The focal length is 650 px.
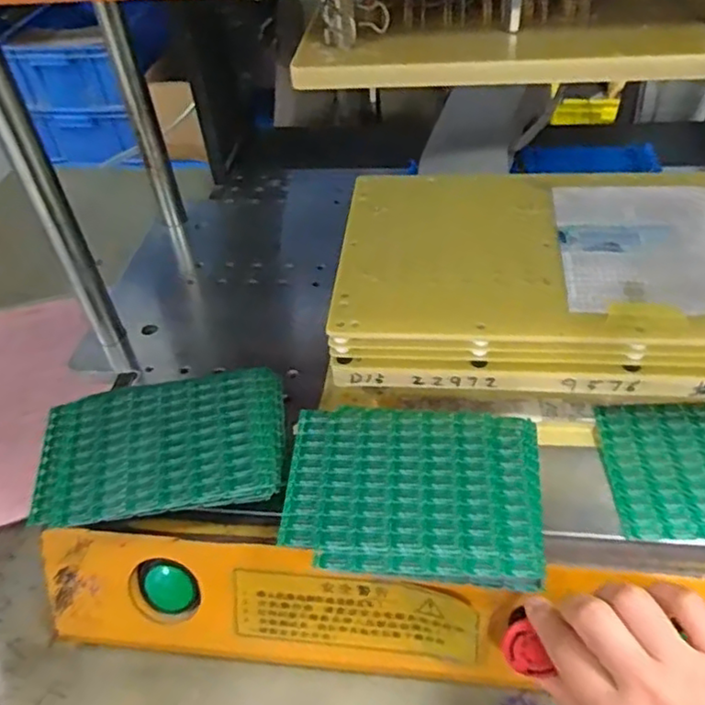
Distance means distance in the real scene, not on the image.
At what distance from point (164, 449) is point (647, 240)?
0.358 meters

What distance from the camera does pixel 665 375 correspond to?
413 mm

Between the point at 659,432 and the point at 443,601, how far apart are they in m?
0.185

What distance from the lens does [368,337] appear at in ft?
1.396

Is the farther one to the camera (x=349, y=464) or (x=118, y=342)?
(x=118, y=342)

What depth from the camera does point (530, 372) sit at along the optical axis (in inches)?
16.70

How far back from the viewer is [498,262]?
0.452 meters

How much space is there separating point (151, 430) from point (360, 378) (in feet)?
0.466

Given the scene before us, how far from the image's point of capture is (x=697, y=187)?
496 millimetres

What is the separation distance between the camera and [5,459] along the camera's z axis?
1.881ft

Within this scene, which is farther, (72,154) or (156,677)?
(72,154)

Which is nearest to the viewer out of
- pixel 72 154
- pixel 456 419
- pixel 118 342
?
pixel 456 419

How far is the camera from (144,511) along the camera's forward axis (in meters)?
0.385

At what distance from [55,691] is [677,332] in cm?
46.0

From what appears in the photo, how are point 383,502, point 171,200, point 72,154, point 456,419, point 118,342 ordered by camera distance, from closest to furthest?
point 383,502 → point 456,419 → point 118,342 → point 171,200 → point 72,154

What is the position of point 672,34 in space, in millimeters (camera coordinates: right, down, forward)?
(152, -151, 309)

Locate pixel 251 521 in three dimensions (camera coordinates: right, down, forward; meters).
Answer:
(-0.066, 0.110, 0.420)

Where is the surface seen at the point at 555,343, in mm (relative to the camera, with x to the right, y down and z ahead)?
(127, -5, 407)

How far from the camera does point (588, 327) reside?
0.408m

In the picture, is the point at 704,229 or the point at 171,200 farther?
the point at 171,200

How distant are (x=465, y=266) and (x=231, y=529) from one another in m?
0.236

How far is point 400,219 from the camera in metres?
0.503

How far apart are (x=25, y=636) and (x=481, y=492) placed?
1.078 ft
